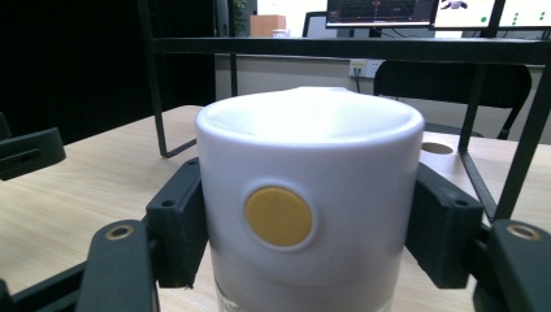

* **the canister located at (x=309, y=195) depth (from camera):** 0.06m
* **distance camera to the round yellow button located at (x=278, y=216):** 0.06m
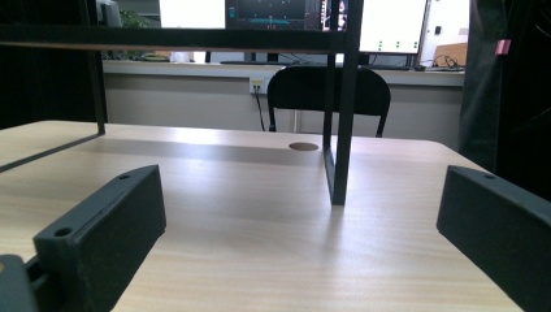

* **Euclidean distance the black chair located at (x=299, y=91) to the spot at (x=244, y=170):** 0.68m
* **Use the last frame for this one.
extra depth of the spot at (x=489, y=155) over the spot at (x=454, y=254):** 0.93m
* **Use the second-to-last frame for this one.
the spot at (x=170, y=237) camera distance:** 0.07m
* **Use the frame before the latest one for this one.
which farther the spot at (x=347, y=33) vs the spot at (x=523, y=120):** the spot at (x=347, y=33)
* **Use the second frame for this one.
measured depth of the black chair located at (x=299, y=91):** 1.01m
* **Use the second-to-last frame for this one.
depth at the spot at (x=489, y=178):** 0.39m
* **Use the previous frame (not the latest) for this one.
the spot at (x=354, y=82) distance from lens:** 1.51m
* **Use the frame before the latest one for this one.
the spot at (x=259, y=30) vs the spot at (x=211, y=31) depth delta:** 2.33m
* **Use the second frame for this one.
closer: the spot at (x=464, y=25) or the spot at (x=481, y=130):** the spot at (x=481, y=130)
